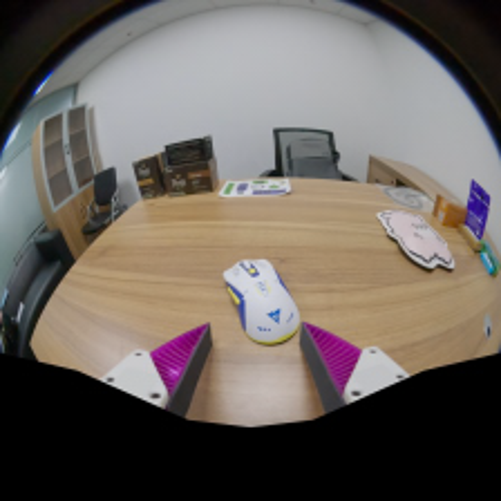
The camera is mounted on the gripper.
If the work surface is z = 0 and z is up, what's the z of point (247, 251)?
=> 0.0 cm
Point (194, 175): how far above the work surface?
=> 6.1 cm
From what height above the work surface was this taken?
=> 19.5 cm
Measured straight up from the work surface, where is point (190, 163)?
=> 9.8 cm
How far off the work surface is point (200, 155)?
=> 11.6 cm
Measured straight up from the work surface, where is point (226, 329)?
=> 0.0 cm
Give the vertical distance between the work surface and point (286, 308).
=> 2.3 cm
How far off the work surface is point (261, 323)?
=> 2.0 cm
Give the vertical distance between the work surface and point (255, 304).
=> 3.0 cm
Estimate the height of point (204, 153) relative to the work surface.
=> 12.0 cm
